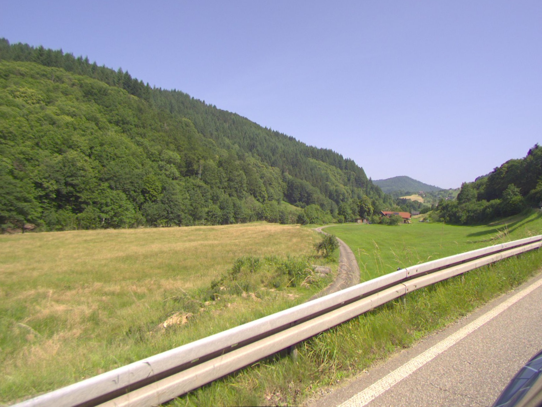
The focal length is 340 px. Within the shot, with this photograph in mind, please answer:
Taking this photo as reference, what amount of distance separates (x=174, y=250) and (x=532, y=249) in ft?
182

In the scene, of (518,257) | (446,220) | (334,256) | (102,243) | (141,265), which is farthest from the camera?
(102,243)

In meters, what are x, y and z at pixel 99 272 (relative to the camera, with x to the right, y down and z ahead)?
(-21.09, 8.08, 40.91)

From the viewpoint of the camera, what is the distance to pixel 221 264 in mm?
53298

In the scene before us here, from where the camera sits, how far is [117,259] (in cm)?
4936

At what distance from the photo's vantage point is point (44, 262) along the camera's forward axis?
4826 cm

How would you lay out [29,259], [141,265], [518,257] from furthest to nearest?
1. [29,259]
2. [141,265]
3. [518,257]

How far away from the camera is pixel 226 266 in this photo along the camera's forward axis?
52.3m

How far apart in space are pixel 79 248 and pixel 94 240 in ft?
38.2

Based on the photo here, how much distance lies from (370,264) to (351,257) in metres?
11.1

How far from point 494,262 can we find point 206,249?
57.6 metres

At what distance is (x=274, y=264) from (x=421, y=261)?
28.0m

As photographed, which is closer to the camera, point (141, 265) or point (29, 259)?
point (141, 265)

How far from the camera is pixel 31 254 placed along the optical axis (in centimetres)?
5553

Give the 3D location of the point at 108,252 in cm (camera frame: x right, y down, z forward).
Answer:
(-2911, 841, 5985)

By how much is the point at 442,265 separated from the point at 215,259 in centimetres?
3347

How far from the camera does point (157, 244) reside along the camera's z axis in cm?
7094

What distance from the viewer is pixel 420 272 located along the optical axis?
40384mm

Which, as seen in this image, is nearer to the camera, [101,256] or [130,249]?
[101,256]

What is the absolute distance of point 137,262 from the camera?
4777cm

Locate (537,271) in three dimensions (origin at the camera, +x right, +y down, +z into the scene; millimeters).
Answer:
(6081, 1489, 7829)

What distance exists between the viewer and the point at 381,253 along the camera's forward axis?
6975 centimetres

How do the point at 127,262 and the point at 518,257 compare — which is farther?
the point at 127,262
